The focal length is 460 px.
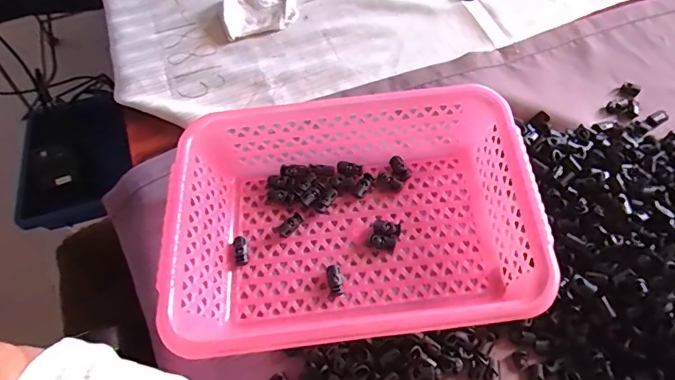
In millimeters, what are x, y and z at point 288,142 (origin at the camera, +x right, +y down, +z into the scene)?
(-48, -49, 466)

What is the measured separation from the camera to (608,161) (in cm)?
42.7

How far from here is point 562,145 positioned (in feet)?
1.444

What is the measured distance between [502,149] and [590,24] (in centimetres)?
26.6

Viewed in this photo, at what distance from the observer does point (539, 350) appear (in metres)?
0.380

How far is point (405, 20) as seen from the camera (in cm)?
57.4

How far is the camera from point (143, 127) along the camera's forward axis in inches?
21.63

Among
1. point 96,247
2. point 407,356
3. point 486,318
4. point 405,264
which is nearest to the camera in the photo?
point 486,318

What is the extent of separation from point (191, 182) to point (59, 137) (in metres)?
0.594

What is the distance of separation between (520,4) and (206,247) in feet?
1.596

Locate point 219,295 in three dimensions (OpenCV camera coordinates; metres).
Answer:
(-0.105, 0.094, 0.428)

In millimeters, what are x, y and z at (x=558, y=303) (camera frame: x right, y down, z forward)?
(189, 97, 376)

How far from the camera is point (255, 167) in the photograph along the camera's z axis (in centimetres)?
49.3

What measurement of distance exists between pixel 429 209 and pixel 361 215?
69 millimetres

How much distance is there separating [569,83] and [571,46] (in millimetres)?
59

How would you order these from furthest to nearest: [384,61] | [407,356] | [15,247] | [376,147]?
[15,247] → [384,61] → [376,147] → [407,356]

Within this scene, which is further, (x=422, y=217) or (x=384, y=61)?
(x=384, y=61)

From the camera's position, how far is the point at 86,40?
142.0 centimetres

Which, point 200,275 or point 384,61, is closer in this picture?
point 200,275

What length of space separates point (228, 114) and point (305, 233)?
13.7 cm

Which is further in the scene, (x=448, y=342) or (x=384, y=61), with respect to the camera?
(x=384, y=61)

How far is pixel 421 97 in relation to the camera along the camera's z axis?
42.8cm

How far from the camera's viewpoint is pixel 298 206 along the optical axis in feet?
1.537
